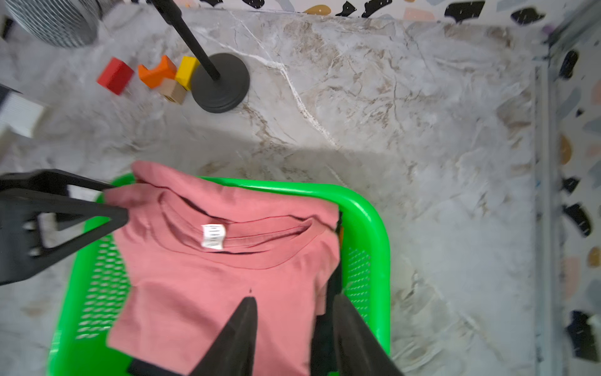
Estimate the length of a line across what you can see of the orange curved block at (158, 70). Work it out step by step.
Physical span ≈ 6.9 cm
Opposite edges: (140, 79), (173, 64)
Span in pixels = sqrt((173 - 140)^2 + (79 - 64)^2) = 36 px
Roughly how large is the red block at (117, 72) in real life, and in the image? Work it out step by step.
Physical span ≈ 5.7 cm
Opposite edges: (107, 88), (124, 63)
Span in pixels = sqrt((124 - 107)^2 + (88 - 63)^2) = 30 px
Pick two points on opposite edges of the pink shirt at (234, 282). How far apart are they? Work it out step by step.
Physical span ≈ 25.8 cm
Opposite edges: (123, 258), (324, 303)
Span in pixels = sqrt((324 - 123)^2 + (303 - 258)^2) = 206 px
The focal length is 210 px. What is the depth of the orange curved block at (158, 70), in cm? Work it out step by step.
Depth = focal length * physical span / span in pixels = 210 * 6.9 / 36 = 40.2 cm
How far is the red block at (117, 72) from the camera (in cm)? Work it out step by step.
Depth = focal length * physical span / span in pixels = 210 * 5.7 / 30 = 39.9 cm
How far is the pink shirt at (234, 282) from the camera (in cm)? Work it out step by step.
Depth = focal length * physical span / span in pixels = 210 * 25.8 / 206 = 26.3 cm
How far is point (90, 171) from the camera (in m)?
0.403
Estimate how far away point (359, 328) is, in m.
0.072
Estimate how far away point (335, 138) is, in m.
0.354
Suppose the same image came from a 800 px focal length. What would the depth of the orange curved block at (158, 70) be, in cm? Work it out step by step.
Depth = focal length * physical span / span in pixels = 800 * 6.9 / 36 = 153.3 cm
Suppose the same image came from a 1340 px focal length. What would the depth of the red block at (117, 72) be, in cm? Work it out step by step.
Depth = focal length * physical span / span in pixels = 1340 * 5.7 / 30 = 254.6 cm
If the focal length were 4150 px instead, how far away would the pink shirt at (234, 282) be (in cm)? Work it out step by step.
Depth = focal length * physical span / span in pixels = 4150 * 25.8 / 206 = 519.8 cm
